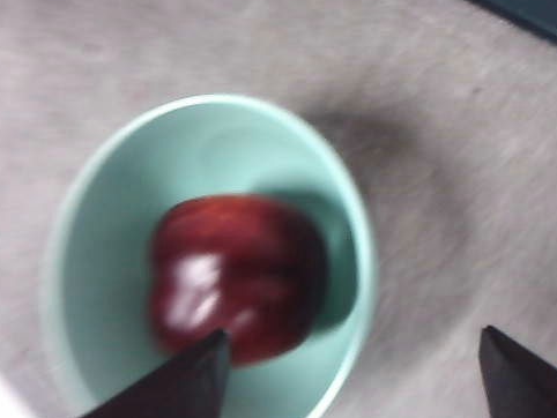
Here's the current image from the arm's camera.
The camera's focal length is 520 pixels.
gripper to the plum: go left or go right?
left
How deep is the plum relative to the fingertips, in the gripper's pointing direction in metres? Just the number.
0.046
